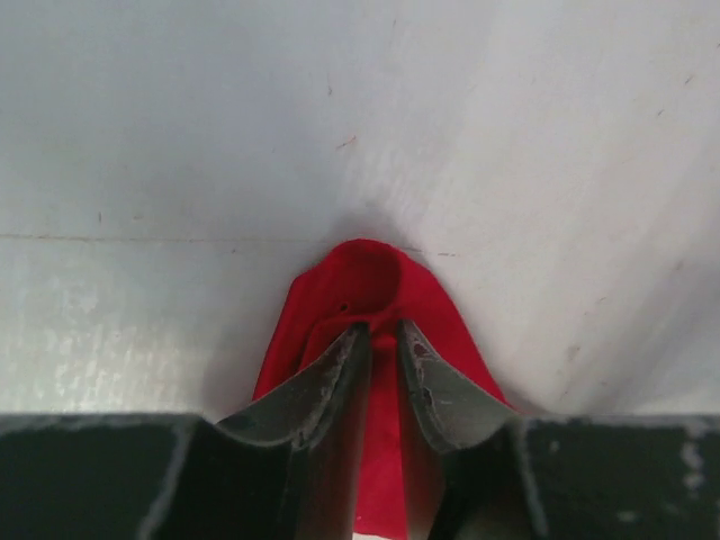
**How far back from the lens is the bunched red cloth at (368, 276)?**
Depth: 0.140 metres.

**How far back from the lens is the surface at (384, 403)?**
Depth: 0.155 metres.

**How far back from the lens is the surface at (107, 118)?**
Depth: 0.094 metres.

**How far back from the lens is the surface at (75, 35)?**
Depth: 0.086 metres.

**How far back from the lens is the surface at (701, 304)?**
Depth: 0.272 metres.

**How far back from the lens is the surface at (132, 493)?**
Depth: 0.031 metres.

